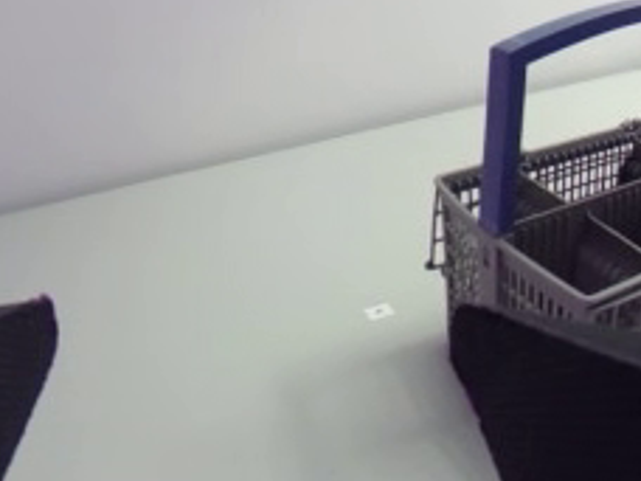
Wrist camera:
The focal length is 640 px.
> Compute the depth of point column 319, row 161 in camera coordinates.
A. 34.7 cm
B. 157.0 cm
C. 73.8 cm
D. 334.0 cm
C. 73.8 cm
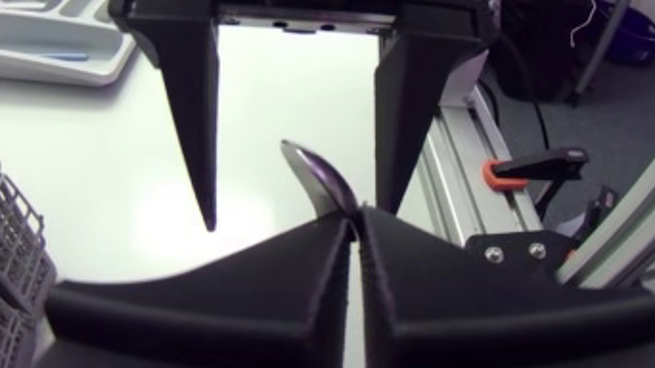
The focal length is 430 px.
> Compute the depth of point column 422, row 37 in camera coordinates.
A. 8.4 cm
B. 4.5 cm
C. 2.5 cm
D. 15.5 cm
D. 15.5 cm
